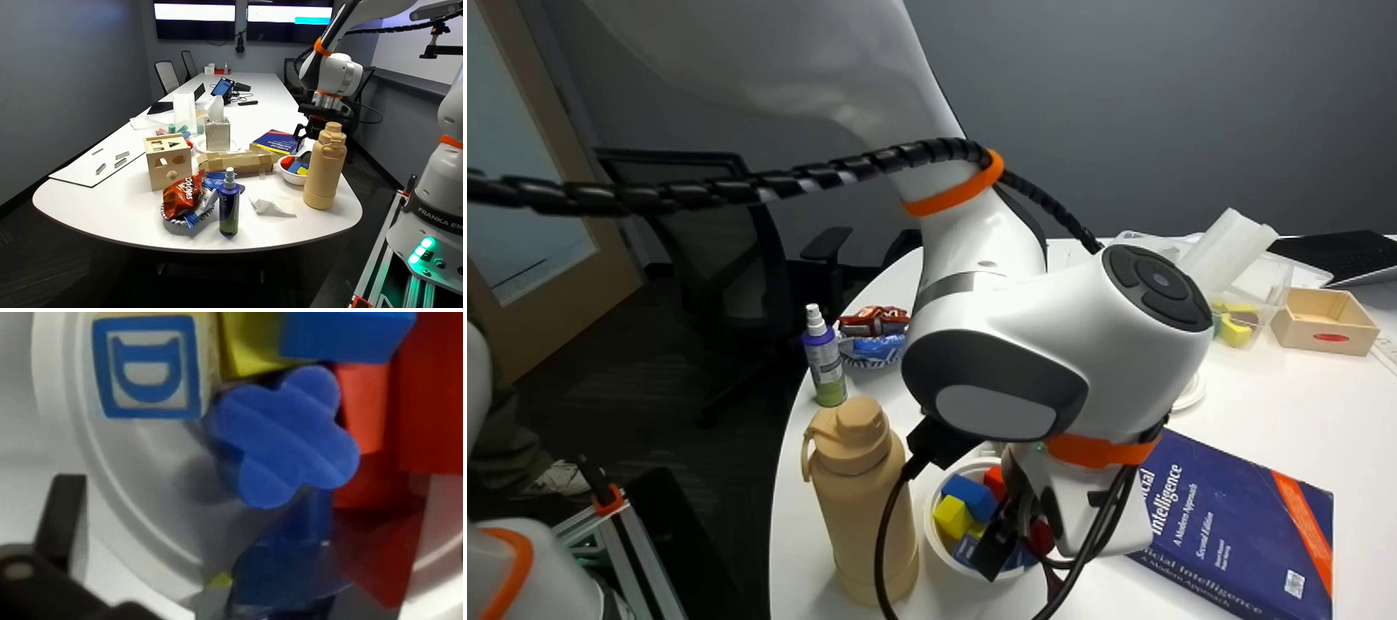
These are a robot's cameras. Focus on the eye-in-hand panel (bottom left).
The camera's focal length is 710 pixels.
### What's the grasp width for the blue flower-shaped block near (x=286, y=435)?
Approx. 0.032 m.

### What's the depth to the blue flower-shaped block near (x=286, y=435)?
Approx. 0.186 m.

